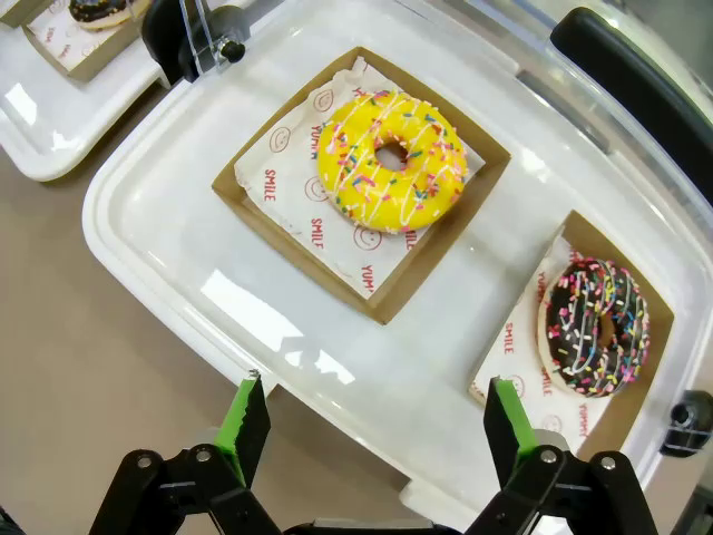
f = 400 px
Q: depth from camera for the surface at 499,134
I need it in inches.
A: Around 11.1 inches
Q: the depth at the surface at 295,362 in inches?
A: Around 9.5 inches
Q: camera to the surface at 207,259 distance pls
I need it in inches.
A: Around 9.6 inches
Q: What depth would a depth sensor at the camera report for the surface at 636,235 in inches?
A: Around 11.3 inches
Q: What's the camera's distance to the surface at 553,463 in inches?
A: Around 3.4 inches
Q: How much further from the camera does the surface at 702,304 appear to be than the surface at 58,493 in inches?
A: Around 2.5 inches
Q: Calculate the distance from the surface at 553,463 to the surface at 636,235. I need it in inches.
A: Around 11.3 inches
